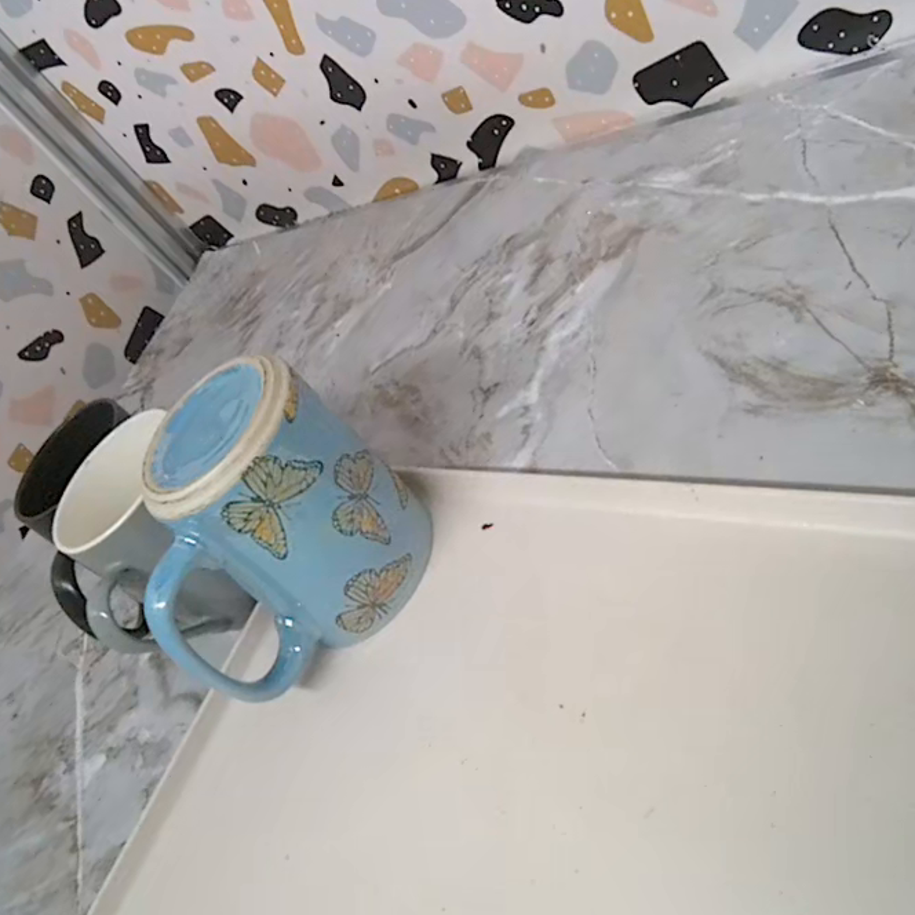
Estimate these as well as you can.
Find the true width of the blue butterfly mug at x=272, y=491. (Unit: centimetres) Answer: Probably around 12.7 cm.
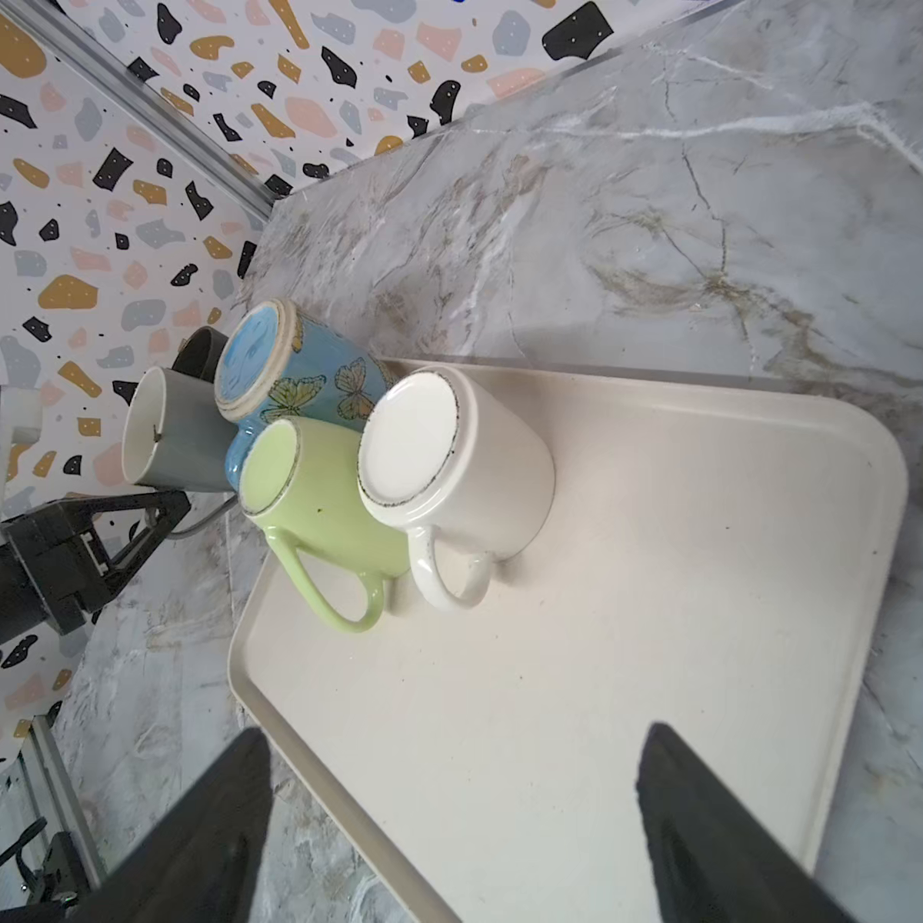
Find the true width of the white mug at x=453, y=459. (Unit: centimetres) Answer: Probably around 10.6 cm.
